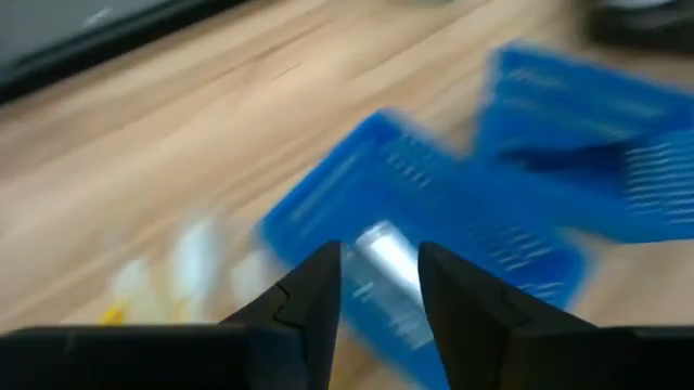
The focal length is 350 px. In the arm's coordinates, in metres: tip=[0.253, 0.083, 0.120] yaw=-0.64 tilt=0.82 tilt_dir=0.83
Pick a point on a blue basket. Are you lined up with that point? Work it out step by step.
Blue basket: at (572, 115)
Where the gripper would land if lowered straight down: (350, 311)
Error right in the picture ≈ 0.182 m
Error up in the picture ≈ 0.157 m
Picture right, in the arm's axes = (cos(yaw), sin(yaw)) = (cos(-0.64), sin(-0.64)) = (0.802, -0.597)
Picture up, in the arm's axes = (-sin(yaw), cos(yaw)) = (0.597, 0.802)
Move = error right × picture right + error up × picture up = 0.182 × (0.802, -0.597) + 0.157 × (0.597, 0.802) = (0.240, 0.017) m
New position = tip + move = (0.253, 0.083) + (0.240, 0.017) = (0.493, 0.100) m
Distance to move = √(0.240² + 0.017²) = 0.241 m
Lined up (within 0.02 m)? 0.241 ≥ 0.02, so no
